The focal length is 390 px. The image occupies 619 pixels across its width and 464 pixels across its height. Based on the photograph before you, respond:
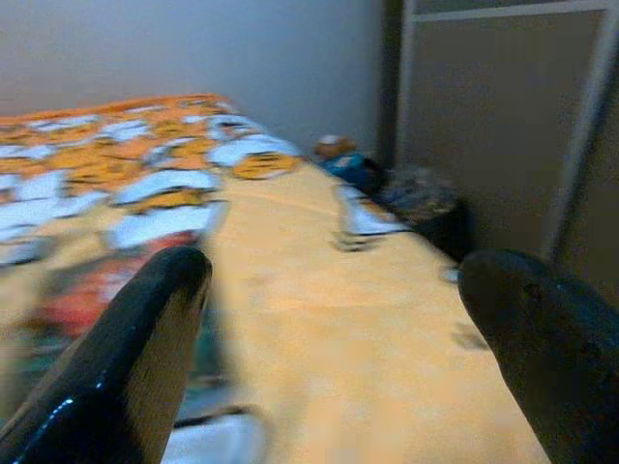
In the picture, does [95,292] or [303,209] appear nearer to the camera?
[95,292]

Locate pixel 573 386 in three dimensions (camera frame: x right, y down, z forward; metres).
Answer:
(0.046, 0.027, 0.067)

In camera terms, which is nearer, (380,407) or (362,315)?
(380,407)

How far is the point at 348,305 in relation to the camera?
317mm

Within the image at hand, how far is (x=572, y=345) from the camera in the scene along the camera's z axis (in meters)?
0.07

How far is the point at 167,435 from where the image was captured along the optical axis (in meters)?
0.08

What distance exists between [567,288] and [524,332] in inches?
0.51

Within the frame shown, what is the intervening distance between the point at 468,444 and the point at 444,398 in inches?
1.10

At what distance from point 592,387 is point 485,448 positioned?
0.21m

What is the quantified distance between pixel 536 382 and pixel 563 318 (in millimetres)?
17

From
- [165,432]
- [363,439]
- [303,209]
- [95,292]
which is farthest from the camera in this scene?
[303,209]

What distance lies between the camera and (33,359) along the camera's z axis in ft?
0.92

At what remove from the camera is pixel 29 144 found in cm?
87.9

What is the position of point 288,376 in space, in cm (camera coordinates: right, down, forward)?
(-1.4, 10.0, 26.2)

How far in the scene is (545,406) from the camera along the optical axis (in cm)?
7.5

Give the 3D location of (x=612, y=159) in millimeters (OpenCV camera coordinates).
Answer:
(668, -149, 853)

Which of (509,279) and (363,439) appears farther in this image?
(363,439)

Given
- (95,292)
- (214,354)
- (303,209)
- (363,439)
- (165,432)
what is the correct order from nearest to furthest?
1. (165,432)
2. (363,439)
3. (214,354)
4. (95,292)
5. (303,209)

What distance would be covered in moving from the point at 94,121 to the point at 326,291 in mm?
972

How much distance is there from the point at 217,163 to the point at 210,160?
0.03 metres

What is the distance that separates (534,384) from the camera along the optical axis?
7.8 centimetres

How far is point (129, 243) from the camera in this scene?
0.42 m

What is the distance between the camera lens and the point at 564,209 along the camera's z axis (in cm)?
95.3
